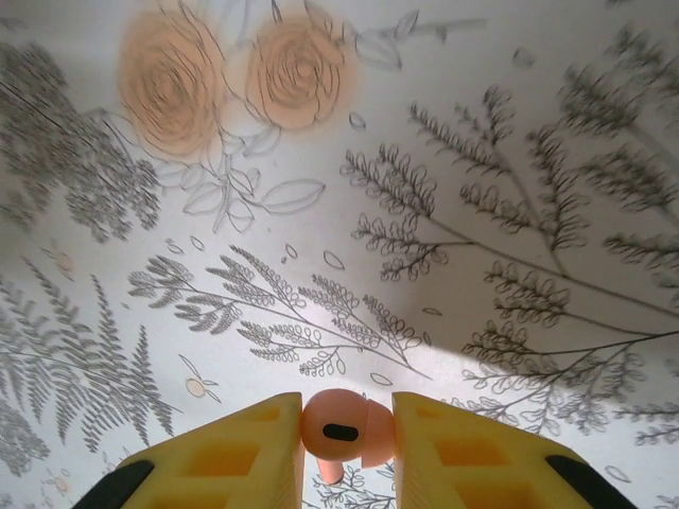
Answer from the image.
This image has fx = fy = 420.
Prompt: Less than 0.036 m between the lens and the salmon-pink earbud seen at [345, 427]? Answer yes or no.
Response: no

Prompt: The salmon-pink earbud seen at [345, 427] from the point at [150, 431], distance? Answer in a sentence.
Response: In the real scene, the salmon-pink earbud seen at [345, 427] and the point at [150, 431] are separated by 0.129 m, point to point.

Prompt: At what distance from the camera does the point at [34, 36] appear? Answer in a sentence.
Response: The distance between the lens and the point at [34, 36] is 0.134 m.

